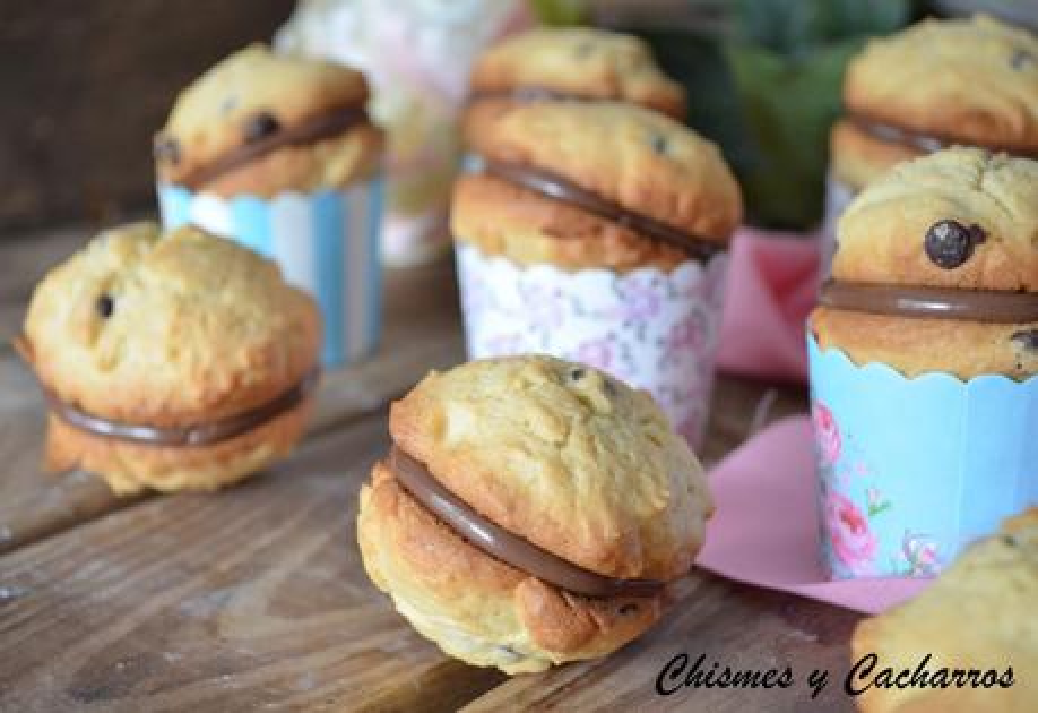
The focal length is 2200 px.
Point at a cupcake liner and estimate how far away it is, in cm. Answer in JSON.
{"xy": [604, 322], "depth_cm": 51.6}
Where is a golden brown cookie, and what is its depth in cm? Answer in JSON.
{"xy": [543, 499], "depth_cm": 41.5}
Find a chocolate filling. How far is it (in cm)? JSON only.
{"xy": [507, 539], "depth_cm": 41.5}
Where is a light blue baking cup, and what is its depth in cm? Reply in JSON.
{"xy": [306, 250], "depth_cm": 58.0}
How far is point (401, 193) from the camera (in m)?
0.66
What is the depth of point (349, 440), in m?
0.54
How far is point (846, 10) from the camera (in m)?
0.64
